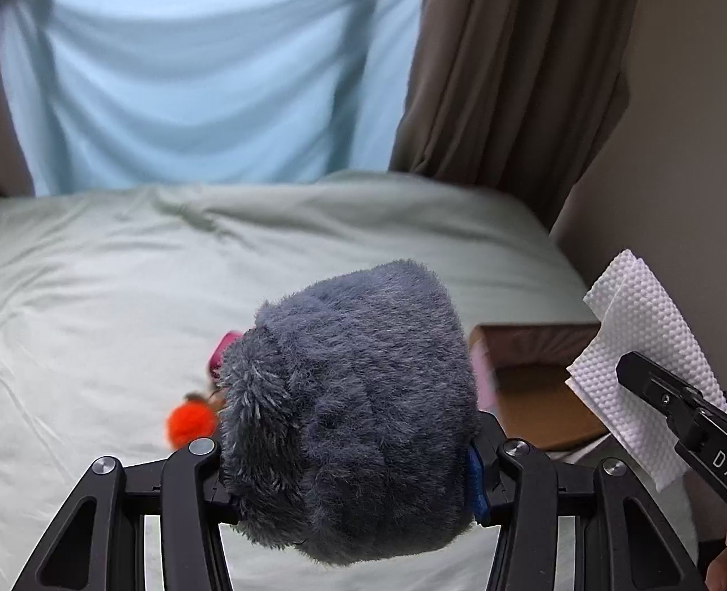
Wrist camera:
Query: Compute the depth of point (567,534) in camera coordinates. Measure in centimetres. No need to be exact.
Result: 31 centimetres from the camera.
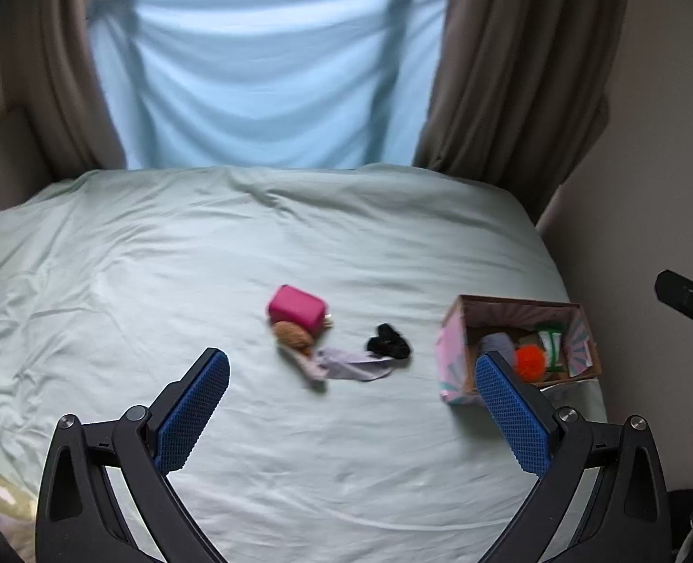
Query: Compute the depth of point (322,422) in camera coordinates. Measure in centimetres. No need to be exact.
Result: 44 centimetres from the camera.
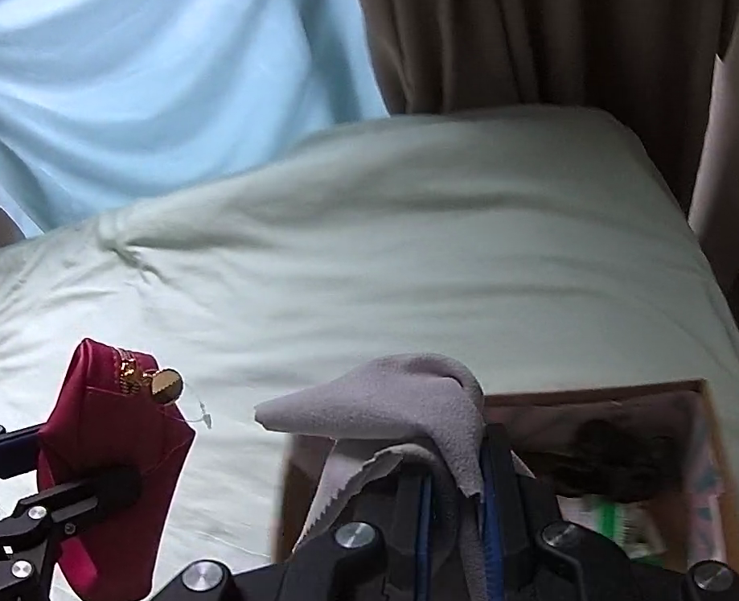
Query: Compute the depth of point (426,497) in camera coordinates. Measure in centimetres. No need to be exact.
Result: 9 centimetres from the camera.
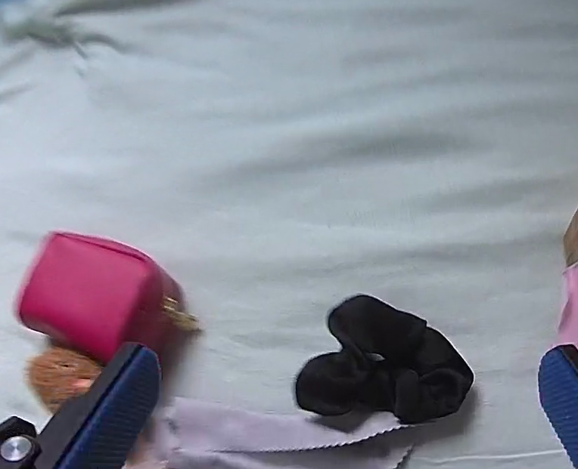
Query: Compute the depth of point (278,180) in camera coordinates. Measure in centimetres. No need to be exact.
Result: 27 centimetres from the camera.
